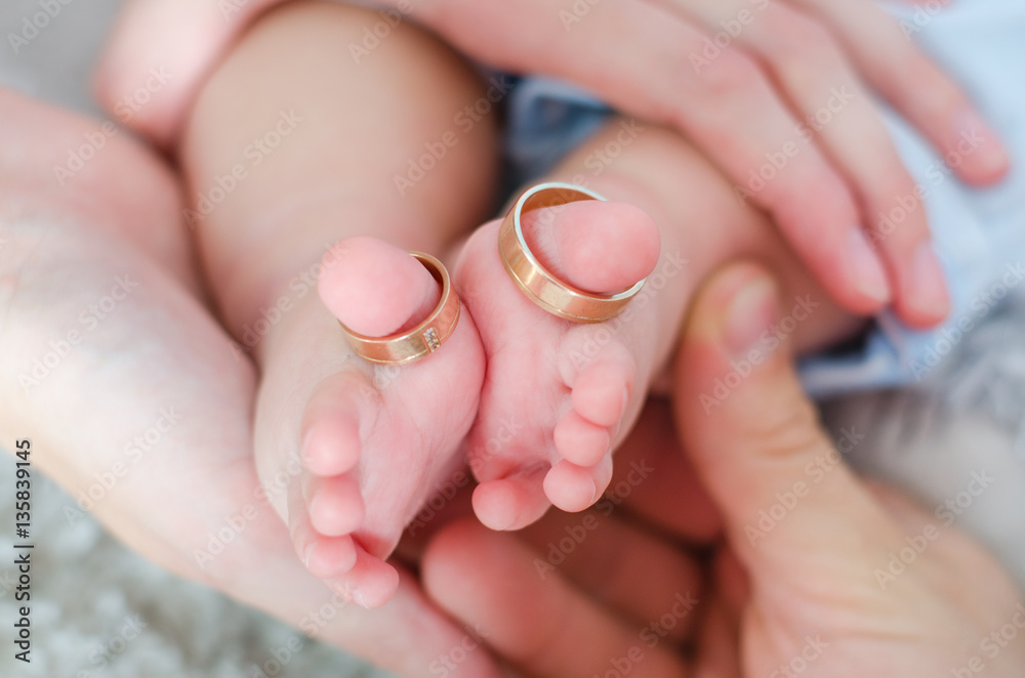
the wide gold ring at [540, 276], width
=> about 0.8 in
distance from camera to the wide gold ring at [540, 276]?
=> about 5.5 in
